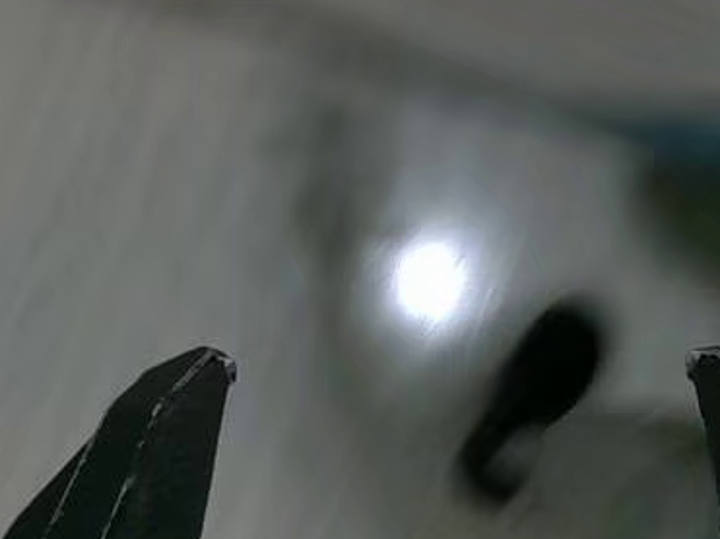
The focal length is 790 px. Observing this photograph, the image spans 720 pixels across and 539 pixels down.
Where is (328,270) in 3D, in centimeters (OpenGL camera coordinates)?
(-2.3, -0.1, -61.4)

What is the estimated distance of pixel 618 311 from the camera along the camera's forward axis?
0.603 metres

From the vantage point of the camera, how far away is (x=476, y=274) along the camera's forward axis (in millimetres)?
612

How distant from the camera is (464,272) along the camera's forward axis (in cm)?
61.2

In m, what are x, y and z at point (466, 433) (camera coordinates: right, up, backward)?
(0.081, -0.124, -0.598)

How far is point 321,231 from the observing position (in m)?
0.614

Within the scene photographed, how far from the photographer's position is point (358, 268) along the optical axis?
614 millimetres

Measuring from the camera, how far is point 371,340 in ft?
2.009

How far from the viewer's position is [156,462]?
0.086 metres

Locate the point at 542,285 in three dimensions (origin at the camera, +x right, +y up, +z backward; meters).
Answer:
(0.142, -0.013, -0.609)

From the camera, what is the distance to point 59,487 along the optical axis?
0.082 m

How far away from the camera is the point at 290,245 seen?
0.613 meters
